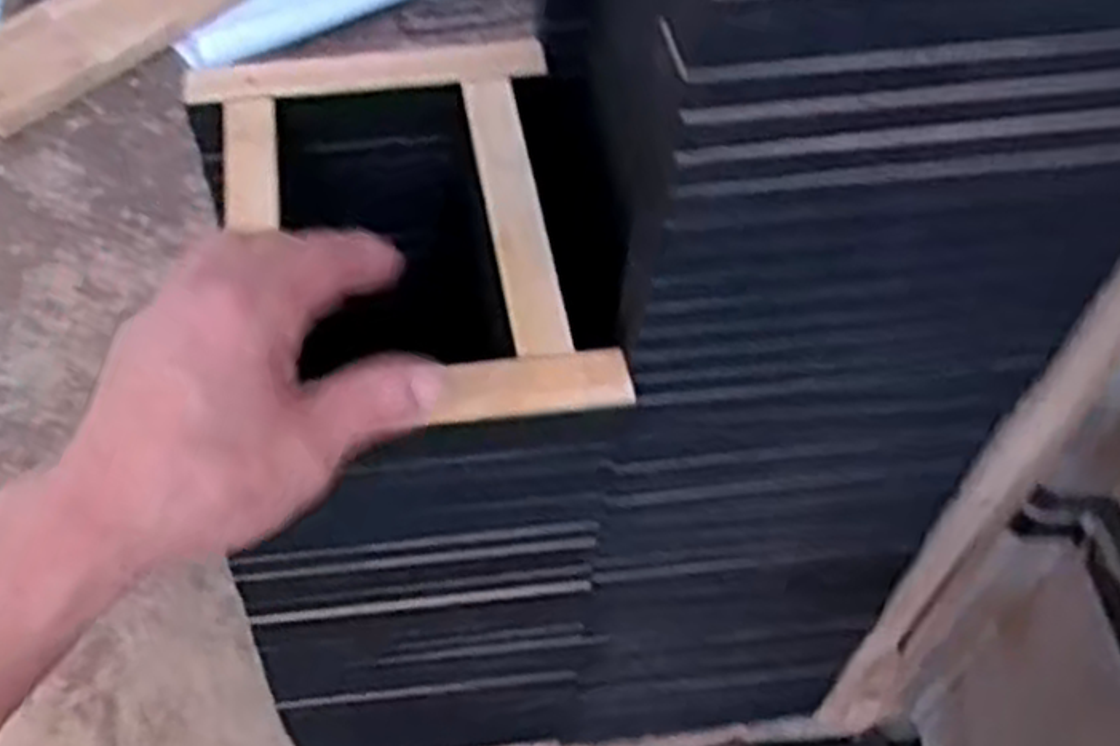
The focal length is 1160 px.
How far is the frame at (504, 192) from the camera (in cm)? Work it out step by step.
Edges: (355, 53), (457, 423)
Physical span ≈ 17.3 cm
Span in the image = √((457 - 355)² + (423 - 53)²) = 384 px
Depth = focal length × physical span / span in the image = 1160 × 17.3 / 384 = 52.3 cm
